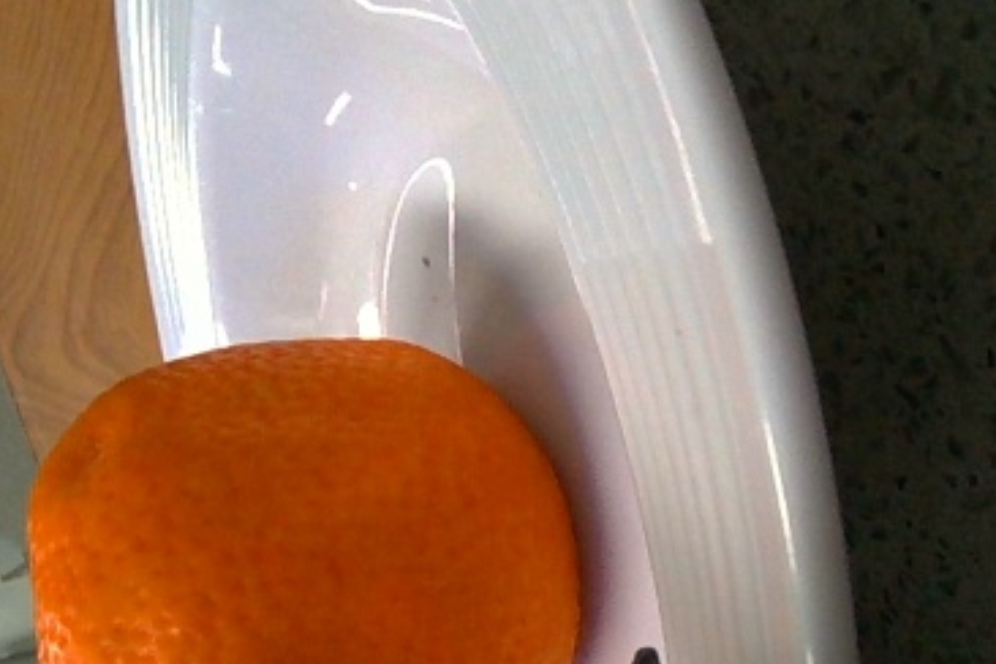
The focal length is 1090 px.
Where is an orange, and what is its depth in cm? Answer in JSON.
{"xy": [297, 597], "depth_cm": 12.2}
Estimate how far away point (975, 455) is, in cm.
11.1
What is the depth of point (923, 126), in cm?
10.4
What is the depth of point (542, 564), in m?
0.143
